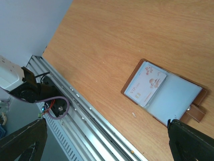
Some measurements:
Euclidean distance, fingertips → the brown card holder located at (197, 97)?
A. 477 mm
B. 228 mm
B
